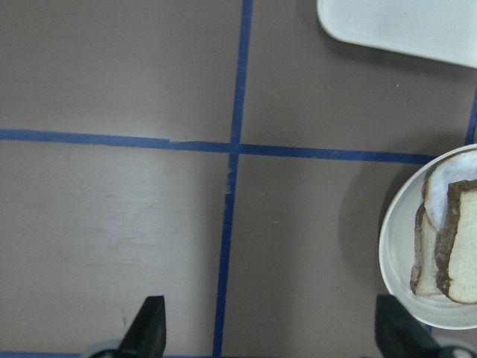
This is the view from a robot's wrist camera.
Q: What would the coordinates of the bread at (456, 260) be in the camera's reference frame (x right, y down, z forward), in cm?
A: (21.0, 7.8, 33.6)
